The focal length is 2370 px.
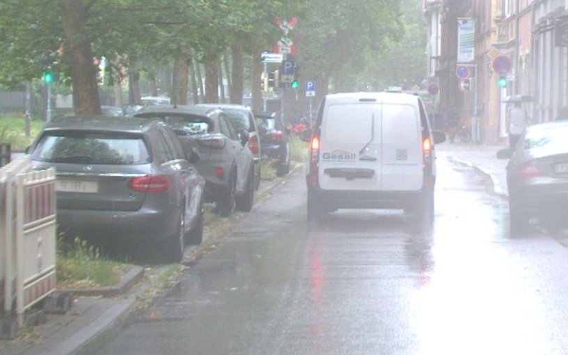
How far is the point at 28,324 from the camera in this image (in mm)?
16405

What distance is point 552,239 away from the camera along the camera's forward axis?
2765 centimetres

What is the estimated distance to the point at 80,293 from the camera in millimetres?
18778

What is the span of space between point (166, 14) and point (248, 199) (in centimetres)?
278

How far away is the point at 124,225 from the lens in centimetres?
2354

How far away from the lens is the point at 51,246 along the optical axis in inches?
700

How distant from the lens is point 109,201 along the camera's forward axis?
23.5m

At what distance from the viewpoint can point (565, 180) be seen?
3009 centimetres

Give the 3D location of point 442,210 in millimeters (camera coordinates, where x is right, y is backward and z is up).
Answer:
(2123, -31810, -444)

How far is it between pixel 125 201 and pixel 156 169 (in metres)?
0.44

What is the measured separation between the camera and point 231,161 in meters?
32.5

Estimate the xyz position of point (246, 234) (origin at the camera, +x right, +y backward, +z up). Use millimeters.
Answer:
(-451, -28627, -677)

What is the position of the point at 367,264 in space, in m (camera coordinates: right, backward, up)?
(1.11, -31.55, -1.15)

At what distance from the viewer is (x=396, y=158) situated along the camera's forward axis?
31.5m
